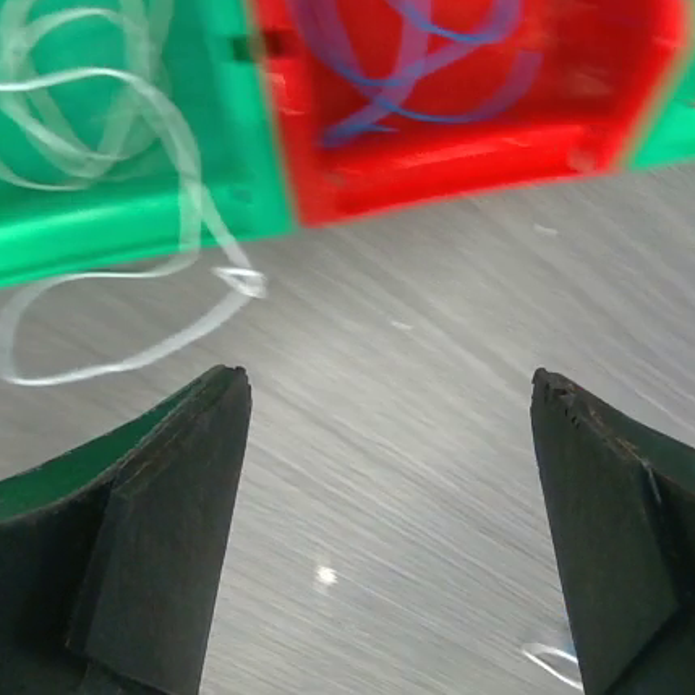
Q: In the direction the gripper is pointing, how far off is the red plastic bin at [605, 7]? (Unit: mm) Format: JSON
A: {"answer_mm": 126}
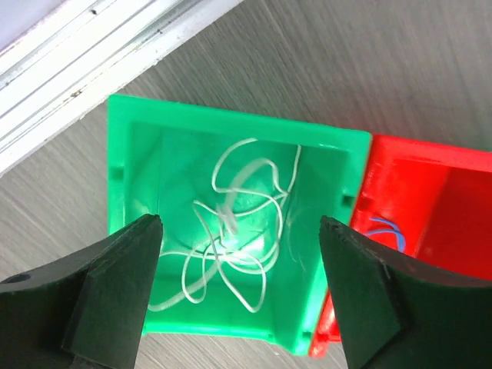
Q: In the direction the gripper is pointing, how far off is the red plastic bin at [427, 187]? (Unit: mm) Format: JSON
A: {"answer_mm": 67}
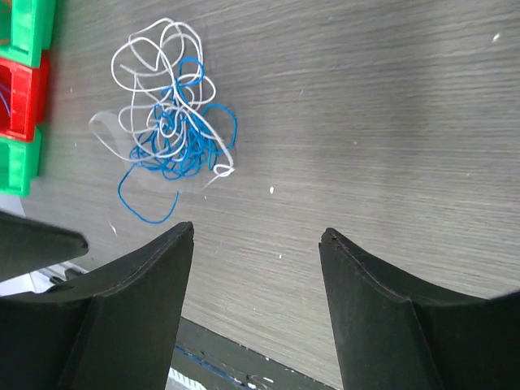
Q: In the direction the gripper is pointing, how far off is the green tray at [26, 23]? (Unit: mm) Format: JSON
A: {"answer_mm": 271}
